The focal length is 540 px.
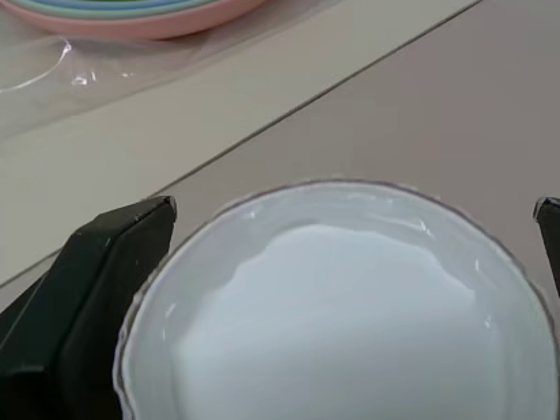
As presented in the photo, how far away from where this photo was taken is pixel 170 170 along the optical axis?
22.7cm

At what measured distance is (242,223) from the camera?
79mm

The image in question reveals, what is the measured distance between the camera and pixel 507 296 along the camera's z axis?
2.79 inches

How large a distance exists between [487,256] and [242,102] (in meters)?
0.19

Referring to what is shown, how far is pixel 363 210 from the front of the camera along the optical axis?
8.1cm

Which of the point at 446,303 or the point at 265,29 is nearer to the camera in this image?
the point at 446,303

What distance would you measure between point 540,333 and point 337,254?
0.03 m

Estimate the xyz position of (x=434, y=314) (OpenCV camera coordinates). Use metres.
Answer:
(0.021, 0.014, 0.071)

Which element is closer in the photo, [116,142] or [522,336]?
[522,336]

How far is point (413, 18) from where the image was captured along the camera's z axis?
0.930 feet

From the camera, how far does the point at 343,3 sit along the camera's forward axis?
0.30 metres

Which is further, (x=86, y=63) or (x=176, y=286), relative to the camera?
(x=86, y=63)

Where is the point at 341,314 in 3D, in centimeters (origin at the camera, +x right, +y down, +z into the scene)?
(0.8, 1.4, 7.2)

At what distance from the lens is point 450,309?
2.80 inches

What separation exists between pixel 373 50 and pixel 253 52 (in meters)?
0.06

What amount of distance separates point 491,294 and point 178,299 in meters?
0.04

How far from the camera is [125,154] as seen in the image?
9.26 inches

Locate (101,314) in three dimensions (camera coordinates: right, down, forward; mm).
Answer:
(-22, 13, 69)

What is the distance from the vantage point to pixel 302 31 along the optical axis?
0.931 feet

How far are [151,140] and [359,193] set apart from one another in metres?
0.17
